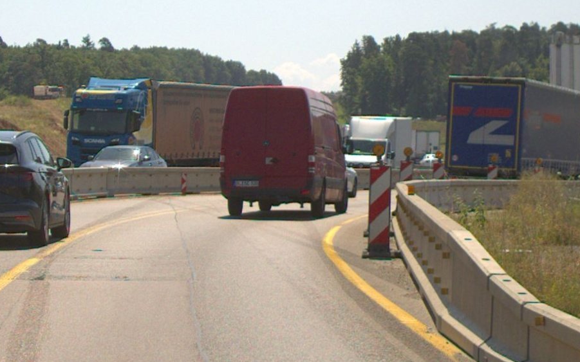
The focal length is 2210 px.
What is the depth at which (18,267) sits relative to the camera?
2518 centimetres

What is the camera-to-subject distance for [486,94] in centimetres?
7358

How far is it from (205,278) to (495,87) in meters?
51.0

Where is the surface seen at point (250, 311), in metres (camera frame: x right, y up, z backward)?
(-0.34, -1.13, -19.15)

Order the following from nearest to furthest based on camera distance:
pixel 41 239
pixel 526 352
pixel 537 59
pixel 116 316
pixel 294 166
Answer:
pixel 526 352, pixel 116 316, pixel 41 239, pixel 294 166, pixel 537 59

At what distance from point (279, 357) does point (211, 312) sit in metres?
3.70

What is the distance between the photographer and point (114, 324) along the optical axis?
17.6m

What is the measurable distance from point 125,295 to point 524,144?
176 feet

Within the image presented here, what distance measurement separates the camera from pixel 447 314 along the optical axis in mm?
19332

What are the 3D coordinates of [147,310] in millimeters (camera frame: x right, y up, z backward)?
(-1232, -1111, -19042)

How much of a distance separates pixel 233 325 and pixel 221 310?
4.55ft

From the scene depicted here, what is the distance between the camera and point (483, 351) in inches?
625

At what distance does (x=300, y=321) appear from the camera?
60.0ft

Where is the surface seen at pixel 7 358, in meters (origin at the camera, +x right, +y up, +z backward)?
(-1.90, -1.19, -14.78)

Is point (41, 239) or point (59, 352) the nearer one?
point (59, 352)

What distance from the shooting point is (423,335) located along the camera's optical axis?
17111 mm

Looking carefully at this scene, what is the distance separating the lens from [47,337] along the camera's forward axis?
53.5 feet

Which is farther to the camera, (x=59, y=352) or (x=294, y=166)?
(x=294, y=166)

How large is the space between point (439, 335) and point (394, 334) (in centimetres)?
37

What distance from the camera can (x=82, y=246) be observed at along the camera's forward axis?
2973 cm

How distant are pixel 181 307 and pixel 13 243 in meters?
11.0

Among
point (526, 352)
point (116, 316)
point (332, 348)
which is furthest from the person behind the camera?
point (116, 316)

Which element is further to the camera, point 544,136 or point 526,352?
point 544,136
